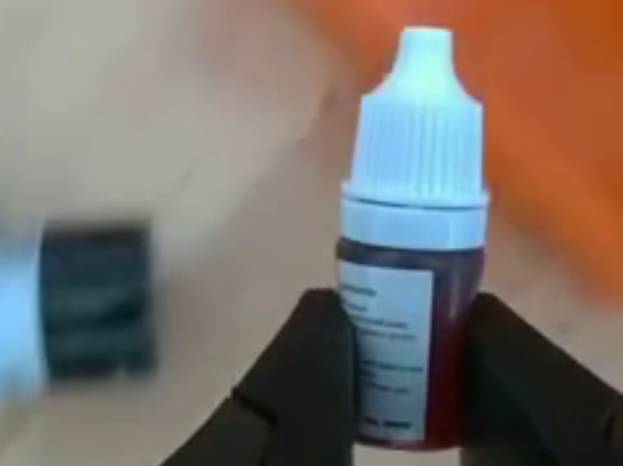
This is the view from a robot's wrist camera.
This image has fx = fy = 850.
Question: After a pan to centre the small dropper bottle at (414, 195) that goes twice as far as needed, on which side of centre does the small dropper bottle at (414, 195) end up, left or right?
Answer: left

Question: Was the camera aimed too far right to have the small dropper bottle at (414, 195) centred?
Answer: no

